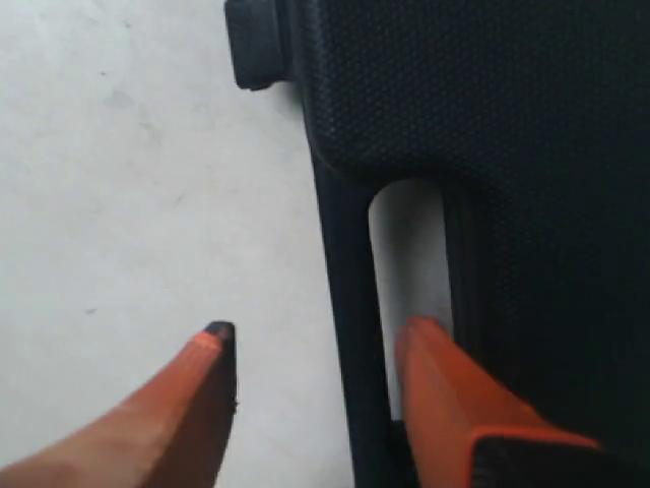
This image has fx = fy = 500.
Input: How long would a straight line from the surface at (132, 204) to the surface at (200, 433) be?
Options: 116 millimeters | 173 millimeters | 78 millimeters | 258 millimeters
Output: 116 millimeters
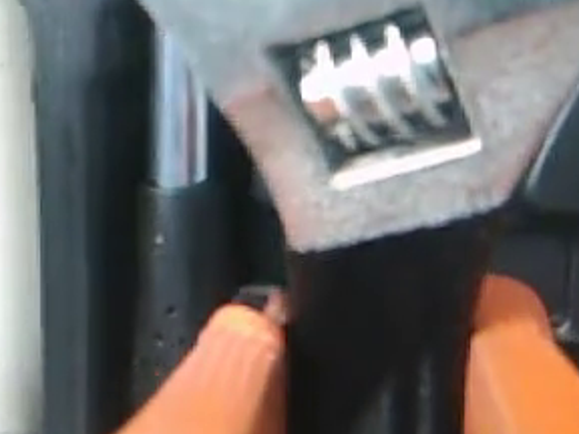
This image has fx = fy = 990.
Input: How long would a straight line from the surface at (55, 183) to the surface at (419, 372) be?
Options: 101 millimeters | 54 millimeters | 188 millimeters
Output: 101 millimeters
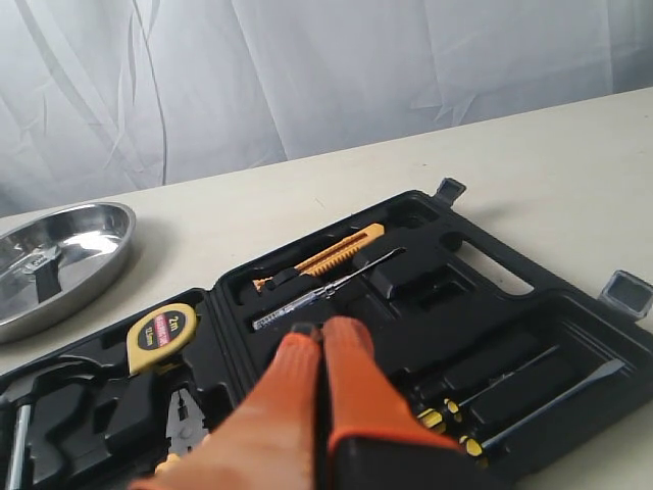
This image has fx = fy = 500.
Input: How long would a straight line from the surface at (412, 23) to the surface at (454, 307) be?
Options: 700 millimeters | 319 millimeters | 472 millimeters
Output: 472 millimeters
